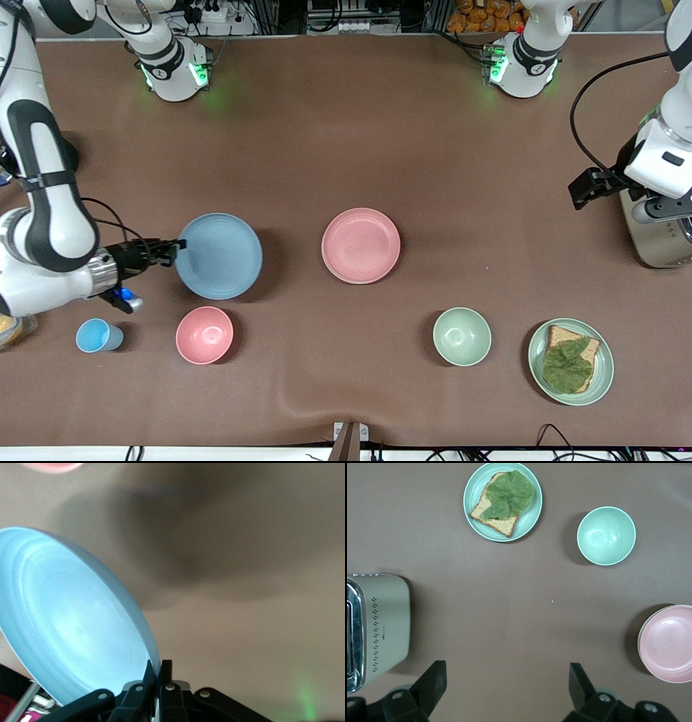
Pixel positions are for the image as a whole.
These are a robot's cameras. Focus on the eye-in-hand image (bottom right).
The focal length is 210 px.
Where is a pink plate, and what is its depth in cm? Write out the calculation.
Position in the image: (668, 644)
Edge pixels: (664, 607), (664, 681)
Size in pixels = 681 - 607 = 74 px
Actual size ≈ 18.8 cm
Distance from the camera = focal length * actual size / size in pixels = 210 * 18.8 / 74 = 53.4 cm
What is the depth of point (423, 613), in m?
0.587
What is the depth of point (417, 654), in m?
0.601
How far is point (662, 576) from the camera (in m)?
0.531
